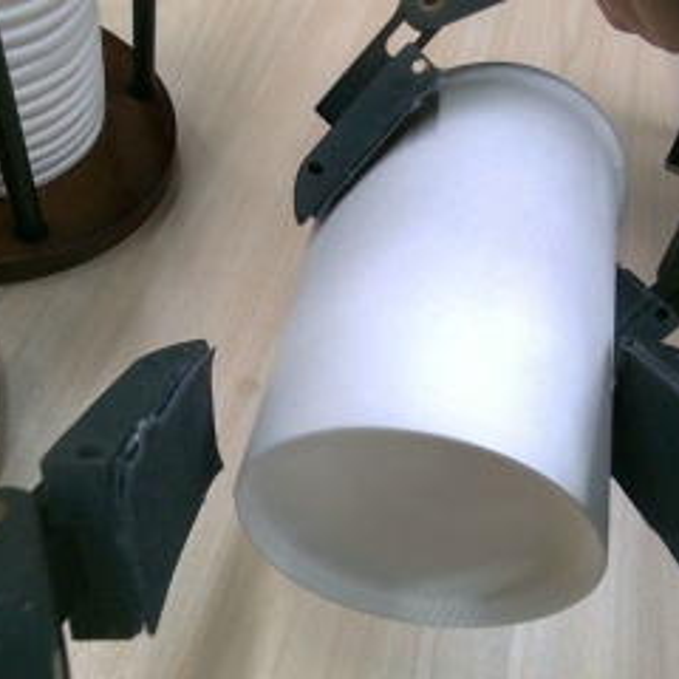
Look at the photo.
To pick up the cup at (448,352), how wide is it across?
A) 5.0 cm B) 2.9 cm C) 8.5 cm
A)

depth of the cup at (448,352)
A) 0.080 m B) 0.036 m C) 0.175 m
A)

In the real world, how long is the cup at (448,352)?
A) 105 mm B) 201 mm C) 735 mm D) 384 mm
A)

